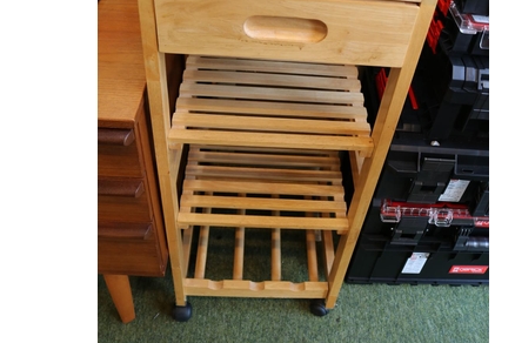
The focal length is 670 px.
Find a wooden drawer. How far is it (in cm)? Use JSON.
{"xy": [282, 26], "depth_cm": 85.1}
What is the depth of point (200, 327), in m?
1.229
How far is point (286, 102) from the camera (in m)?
1.083
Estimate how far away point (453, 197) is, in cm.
118.1
